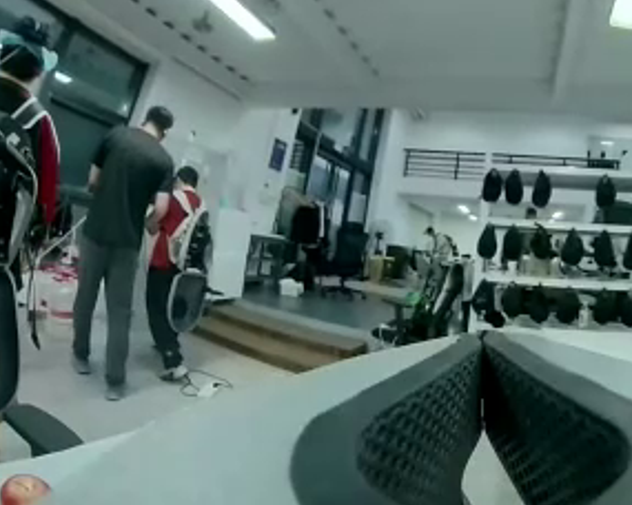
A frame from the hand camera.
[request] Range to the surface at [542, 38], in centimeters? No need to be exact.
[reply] I'd say 182 centimeters.
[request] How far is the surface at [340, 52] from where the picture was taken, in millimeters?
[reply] I'd estimate 2775 millimeters.
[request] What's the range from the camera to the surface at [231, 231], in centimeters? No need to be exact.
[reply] The camera is 414 centimeters from the surface at [231, 231].
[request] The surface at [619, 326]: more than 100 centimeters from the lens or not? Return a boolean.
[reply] True
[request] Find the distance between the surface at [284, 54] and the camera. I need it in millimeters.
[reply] The depth is 3319 millimeters.
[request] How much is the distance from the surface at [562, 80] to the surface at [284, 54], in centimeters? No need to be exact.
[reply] roughly 281 centimeters
